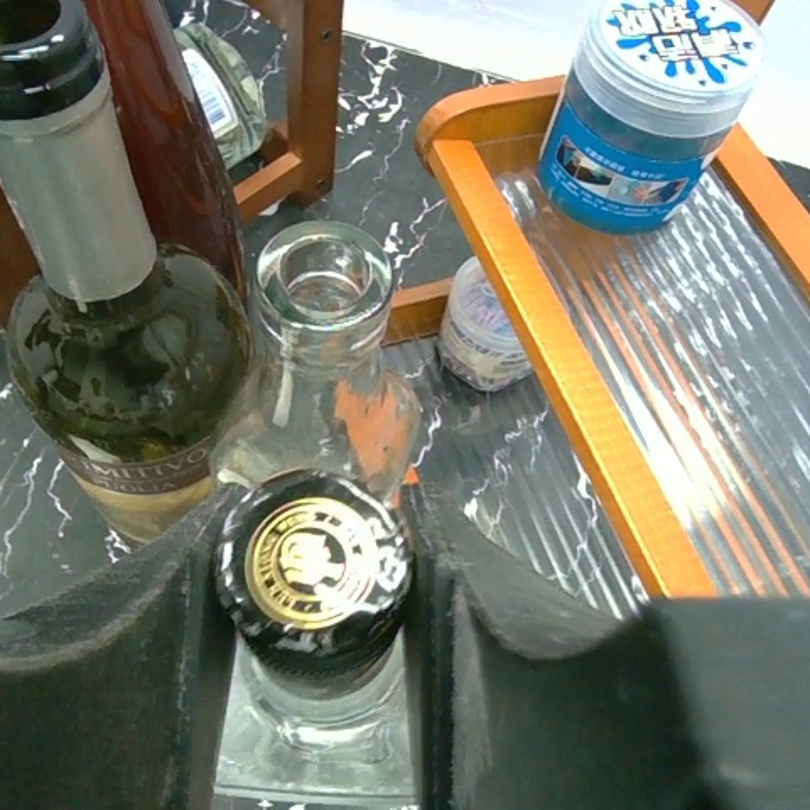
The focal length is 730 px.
In the camera's image, would moving the gold logo straight to the right head it toward the wine bottle at <127, 333>?
no

Shifting the wine bottle at <127, 333> which way, left or right in the camera view, would widen the horizontal gap between it and the gold logo?
left

Scanning the photo from top to bottom, which of the gold logo or the wine bottle at <127, 333> would you reach first?
the wine bottle

